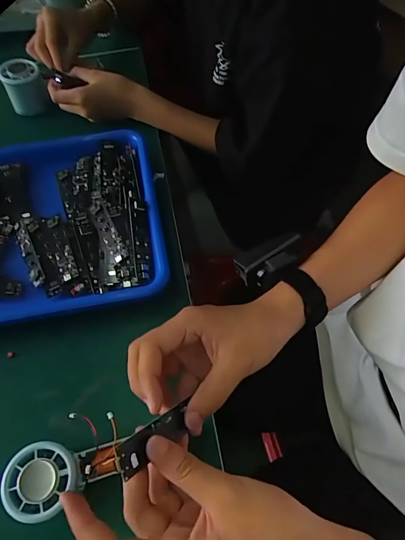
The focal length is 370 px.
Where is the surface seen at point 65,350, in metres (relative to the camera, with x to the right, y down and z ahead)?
(-0.150, 0.088, 0.402)

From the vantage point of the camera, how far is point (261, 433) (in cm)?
55.9

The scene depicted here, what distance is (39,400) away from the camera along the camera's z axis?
0.38 m

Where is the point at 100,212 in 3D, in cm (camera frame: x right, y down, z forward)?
(-12.1, -6.8, 44.5)

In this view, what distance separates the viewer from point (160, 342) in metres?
0.29

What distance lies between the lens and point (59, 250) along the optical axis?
43.1cm

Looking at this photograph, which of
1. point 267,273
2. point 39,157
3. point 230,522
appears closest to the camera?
point 230,522

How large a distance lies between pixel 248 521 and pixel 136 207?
330 millimetres

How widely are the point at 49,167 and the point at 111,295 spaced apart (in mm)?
221

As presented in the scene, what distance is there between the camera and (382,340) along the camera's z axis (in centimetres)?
34.8

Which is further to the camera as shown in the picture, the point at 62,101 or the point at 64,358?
the point at 62,101

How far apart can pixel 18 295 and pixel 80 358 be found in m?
0.10

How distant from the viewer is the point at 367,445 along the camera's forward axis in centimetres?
43.0

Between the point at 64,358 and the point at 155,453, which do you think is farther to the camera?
the point at 64,358

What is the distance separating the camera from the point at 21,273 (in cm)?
42.9

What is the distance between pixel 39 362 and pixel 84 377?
0.181 feet

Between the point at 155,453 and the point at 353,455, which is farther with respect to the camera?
the point at 353,455

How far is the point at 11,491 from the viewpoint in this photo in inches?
11.42

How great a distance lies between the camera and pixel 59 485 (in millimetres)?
296

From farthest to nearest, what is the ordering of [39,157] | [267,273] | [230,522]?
[39,157] > [267,273] > [230,522]

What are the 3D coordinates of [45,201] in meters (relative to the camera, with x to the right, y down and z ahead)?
(-0.200, -0.087, 0.472)

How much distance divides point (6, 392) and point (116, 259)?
0.18 m

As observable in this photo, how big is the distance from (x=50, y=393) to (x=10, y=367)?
2.24 inches
